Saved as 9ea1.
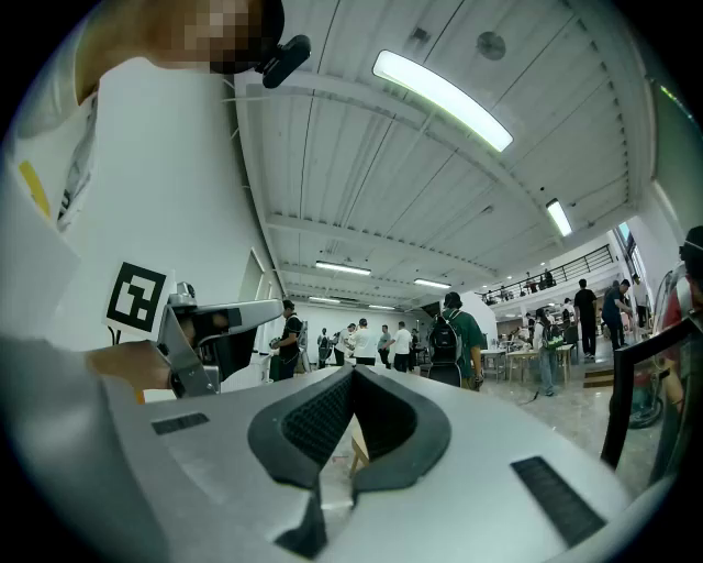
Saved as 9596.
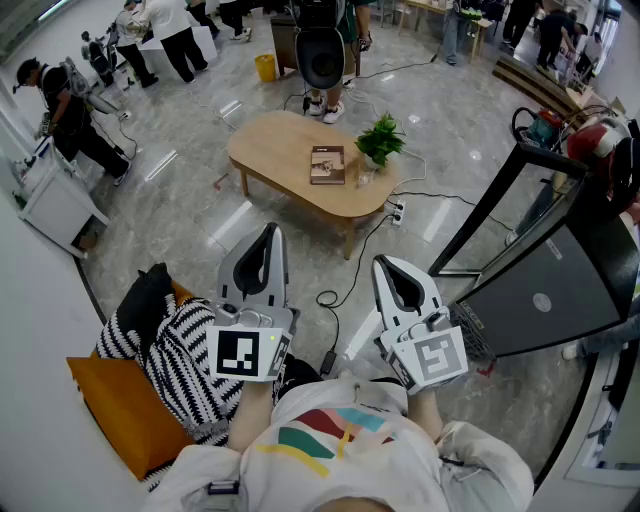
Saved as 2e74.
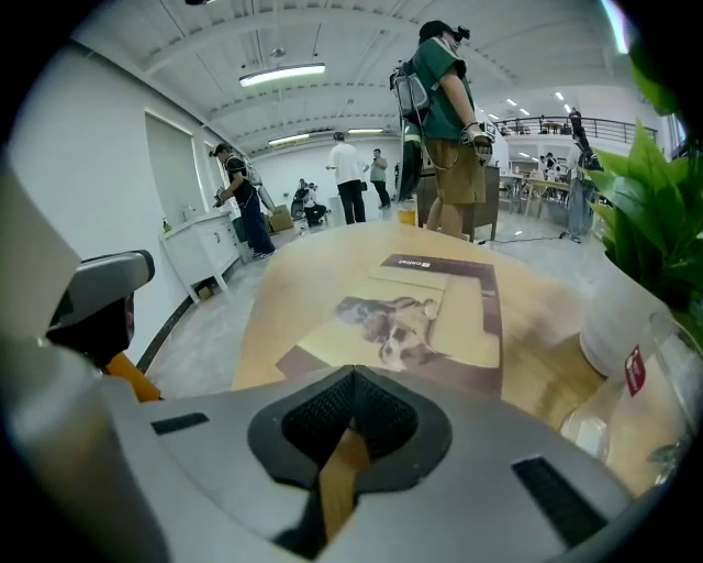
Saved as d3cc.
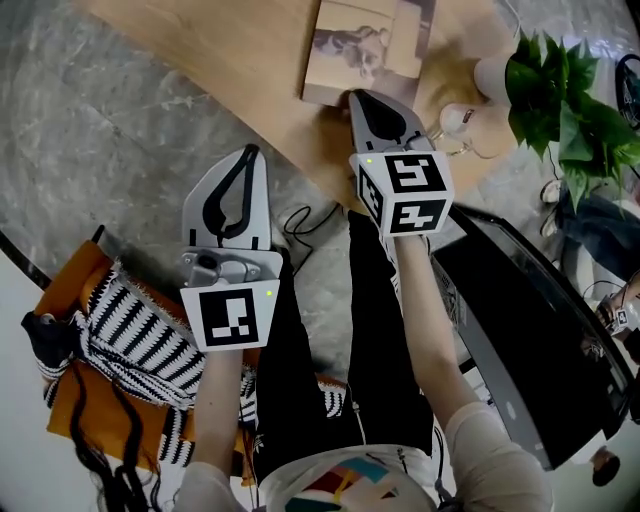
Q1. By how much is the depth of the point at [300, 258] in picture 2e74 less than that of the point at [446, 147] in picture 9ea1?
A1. 0.78 m

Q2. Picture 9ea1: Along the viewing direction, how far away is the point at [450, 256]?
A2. around 3.26 m

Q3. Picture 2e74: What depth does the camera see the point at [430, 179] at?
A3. around 1.51 m

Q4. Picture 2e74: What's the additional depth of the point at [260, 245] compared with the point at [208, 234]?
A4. around 0.79 m

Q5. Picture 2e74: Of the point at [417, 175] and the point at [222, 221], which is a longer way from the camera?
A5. the point at [222, 221]

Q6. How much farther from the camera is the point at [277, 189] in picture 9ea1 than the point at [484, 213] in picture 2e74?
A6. 0.66 m

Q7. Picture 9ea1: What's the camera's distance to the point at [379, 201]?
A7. around 2.06 m

